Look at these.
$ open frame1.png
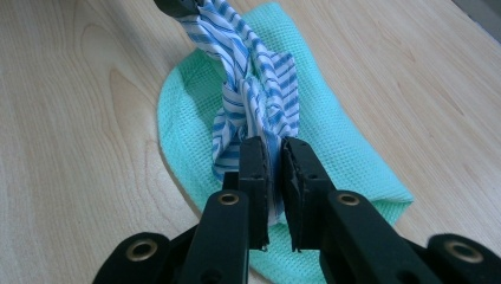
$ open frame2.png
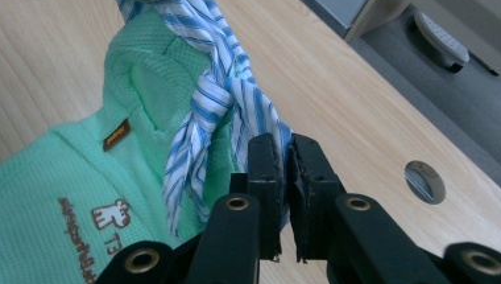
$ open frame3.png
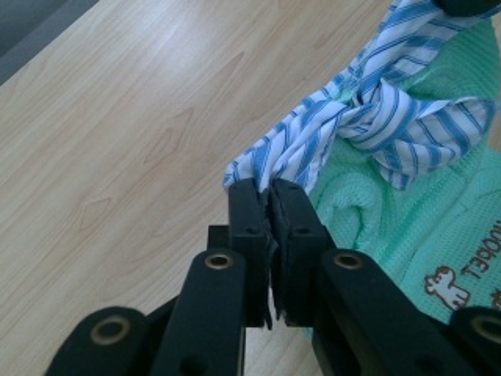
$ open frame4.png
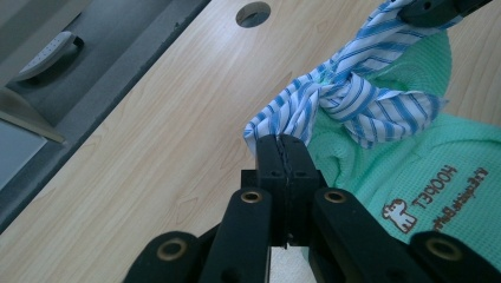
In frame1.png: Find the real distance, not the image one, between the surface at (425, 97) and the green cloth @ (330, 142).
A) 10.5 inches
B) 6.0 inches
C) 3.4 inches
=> B
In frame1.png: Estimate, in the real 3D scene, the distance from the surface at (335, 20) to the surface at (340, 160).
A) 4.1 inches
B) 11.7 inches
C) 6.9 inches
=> C
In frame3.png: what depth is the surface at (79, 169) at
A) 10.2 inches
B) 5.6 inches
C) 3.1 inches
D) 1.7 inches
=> A
